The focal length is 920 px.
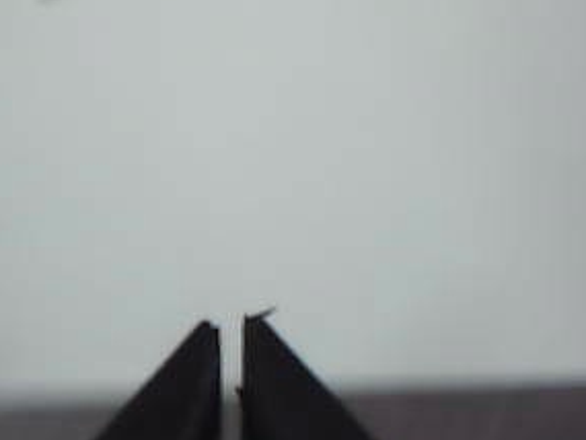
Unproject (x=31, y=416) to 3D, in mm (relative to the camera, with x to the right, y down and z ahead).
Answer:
(-287, 215, 1030)

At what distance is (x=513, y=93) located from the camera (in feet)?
2.448

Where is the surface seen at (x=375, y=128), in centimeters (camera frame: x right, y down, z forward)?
(7.0, -7.8, 79.4)

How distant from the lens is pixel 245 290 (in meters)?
0.893

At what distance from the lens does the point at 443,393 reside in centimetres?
88.1

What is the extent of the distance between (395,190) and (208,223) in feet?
0.595

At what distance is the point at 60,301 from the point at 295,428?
2.886ft

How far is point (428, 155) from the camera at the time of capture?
792 millimetres

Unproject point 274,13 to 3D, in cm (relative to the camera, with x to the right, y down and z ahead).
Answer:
(-1.5, -17.5, 77.3)

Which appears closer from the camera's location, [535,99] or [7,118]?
[535,99]

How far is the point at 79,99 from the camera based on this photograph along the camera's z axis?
854mm

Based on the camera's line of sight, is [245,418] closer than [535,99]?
Yes

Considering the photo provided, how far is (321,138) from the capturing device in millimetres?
813

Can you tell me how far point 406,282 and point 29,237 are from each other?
0.372 metres

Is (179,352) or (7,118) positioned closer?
(179,352)

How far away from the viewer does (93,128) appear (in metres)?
0.862

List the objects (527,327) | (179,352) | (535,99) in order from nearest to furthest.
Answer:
(179,352) < (535,99) < (527,327)

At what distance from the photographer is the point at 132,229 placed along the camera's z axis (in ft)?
2.933

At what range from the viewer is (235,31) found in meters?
0.791

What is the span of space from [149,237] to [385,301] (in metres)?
0.231

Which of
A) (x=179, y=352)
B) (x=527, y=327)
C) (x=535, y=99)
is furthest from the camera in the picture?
(x=527, y=327)

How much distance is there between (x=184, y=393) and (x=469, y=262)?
74.2cm

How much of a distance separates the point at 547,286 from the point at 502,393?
0.109 m
